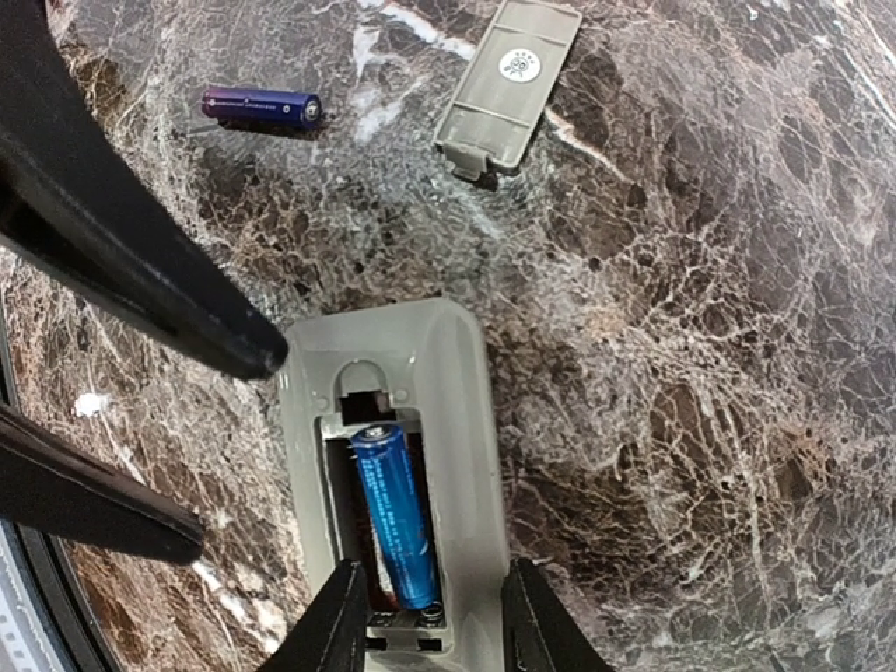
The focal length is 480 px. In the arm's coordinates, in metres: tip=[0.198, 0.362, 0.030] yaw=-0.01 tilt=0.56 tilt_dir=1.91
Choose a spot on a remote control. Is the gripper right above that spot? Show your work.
Remote control: pixel (465, 406)
Going straight down, the gripper lands at: (436, 580)
Offset right in the picture ≈ 0.006 m
Offset up in the picture ≈ 0.038 m
Picture right, in the arm's axes = (cos(yaw), sin(yaw)) = (cos(-0.01), sin(-0.01)) = (1.000, -0.010)
Picture up, in the arm's axes = (-sin(yaw), cos(yaw)) = (0.010, 1.000)
Move = offset right × picture right + offset up × picture up = 0.006 × (1.000, -0.010) + 0.038 × (0.010, 1.000) = (0.006, 0.038) m
Target = tip + move = (0.198, 0.362) + (0.006, 0.038) = (0.204, 0.400) m
Distance to move = √(0.006² + 0.038²) = 0.038 m
Lined up (within 0.02 m)? 0.038 ≥ 0.02, so no
